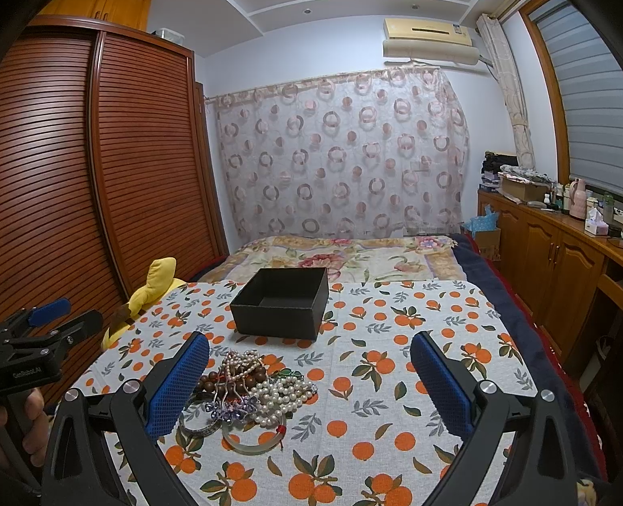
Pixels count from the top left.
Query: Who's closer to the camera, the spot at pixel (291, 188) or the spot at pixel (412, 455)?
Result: The spot at pixel (412, 455).
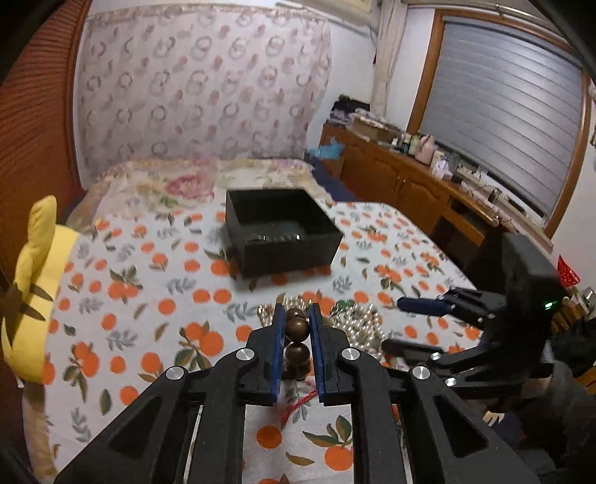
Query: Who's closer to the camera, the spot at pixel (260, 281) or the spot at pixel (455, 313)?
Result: The spot at pixel (455, 313).
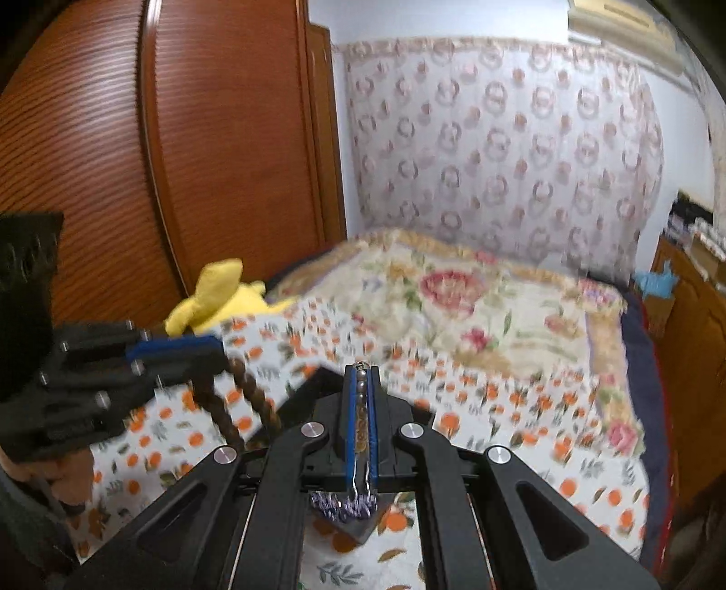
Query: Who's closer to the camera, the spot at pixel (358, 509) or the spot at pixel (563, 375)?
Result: The spot at pixel (358, 509).
